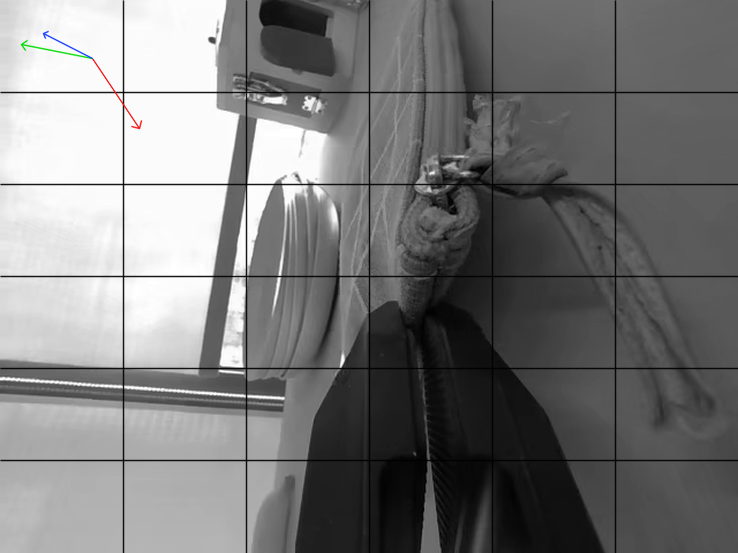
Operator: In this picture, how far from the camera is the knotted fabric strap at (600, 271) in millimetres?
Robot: 77
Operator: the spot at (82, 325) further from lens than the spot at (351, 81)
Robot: yes
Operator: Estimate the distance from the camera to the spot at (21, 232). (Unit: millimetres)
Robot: 716
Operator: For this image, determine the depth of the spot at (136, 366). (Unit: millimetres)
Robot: 750
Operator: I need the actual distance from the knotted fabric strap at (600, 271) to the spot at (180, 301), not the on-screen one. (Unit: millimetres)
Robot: 778
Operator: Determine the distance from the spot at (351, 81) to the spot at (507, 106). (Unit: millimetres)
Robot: 406
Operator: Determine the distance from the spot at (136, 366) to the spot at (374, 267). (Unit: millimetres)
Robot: 748
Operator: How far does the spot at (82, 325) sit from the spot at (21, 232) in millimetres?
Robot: 175
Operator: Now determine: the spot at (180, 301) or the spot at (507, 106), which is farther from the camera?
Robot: spot at (180, 301)
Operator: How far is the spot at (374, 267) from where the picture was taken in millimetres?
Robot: 125
